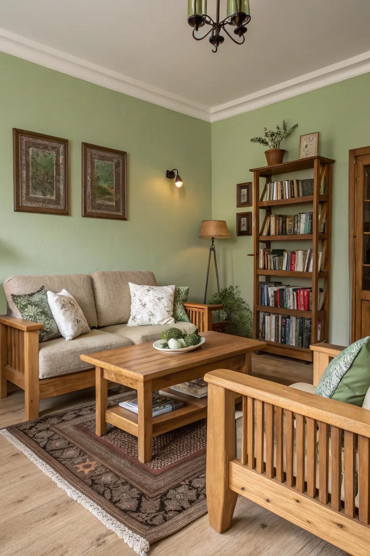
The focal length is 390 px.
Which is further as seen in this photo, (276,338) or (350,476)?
(276,338)

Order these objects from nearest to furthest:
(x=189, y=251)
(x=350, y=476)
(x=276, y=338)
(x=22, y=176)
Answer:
(x=350, y=476)
(x=22, y=176)
(x=276, y=338)
(x=189, y=251)

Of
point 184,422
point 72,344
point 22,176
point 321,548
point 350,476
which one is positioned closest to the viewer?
point 350,476

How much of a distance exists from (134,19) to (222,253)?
2.76m

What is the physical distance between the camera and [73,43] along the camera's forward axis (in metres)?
3.36

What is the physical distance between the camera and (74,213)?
3.71m

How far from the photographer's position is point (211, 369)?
7.97 feet

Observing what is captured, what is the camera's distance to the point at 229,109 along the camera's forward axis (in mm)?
4754

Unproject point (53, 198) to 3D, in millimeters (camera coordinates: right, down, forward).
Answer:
(-1195, -716, 3545)

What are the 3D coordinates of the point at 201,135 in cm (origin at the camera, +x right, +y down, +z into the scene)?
(21, -179, 492)

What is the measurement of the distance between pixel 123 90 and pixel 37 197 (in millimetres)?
1525

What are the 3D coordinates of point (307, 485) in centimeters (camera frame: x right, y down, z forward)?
(40, 67, 126)

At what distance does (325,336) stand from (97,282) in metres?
2.30

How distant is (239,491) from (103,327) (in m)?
2.36

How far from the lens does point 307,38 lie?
130 inches

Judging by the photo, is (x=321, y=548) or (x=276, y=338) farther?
(x=276, y=338)

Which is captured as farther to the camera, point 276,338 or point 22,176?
point 276,338

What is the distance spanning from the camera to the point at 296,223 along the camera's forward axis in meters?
3.99

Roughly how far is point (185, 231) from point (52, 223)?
1719mm

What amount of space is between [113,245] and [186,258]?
42.3 inches

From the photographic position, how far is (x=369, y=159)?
365cm

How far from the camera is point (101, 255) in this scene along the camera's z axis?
155 inches

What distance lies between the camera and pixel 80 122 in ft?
12.3
